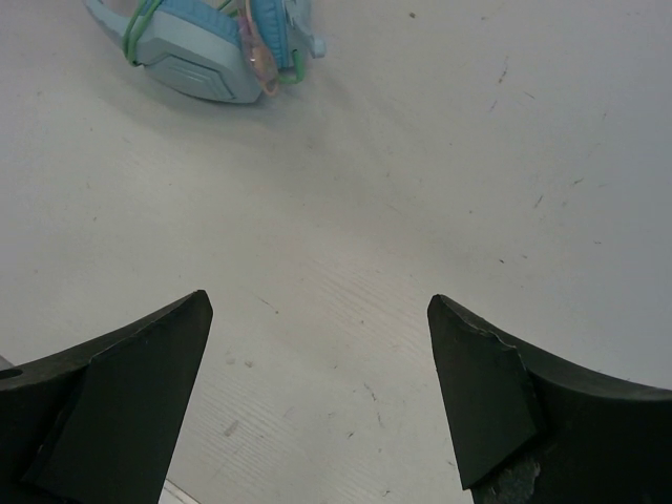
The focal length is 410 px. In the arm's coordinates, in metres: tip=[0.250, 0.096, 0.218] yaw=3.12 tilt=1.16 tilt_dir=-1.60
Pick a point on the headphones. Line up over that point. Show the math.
Headphones: at (205, 47)
Going straight down, the gripper lands at: (324, 343)
Offset right in the picture ≈ -0.094 m
Offset up in the picture ≈ 0.216 m
Picture right, in the arm's axes = (cos(yaw), sin(yaw)) = (cos(3.12), sin(3.12)) = (-1.000, 0.022)
Picture up, in the arm's axes = (-sin(yaw), cos(yaw)) = (-0.022, -1.000)
Move = offset right × picture right + offset up × picture up = -0.094 × (-1.000, 0.022) + 0.216 × (-0.022, -1.000) = (0.089, -0.218) m
New position = tip + move = (0.250, 0.096) + (0.089, -0.218) = (0.339, -0.122) m
Distance to move = √(0.089² + (-0.218)²) = 0.235 m
Lined up before moving (within 0.02 m)? 0.235 ≥ 0.02, so no
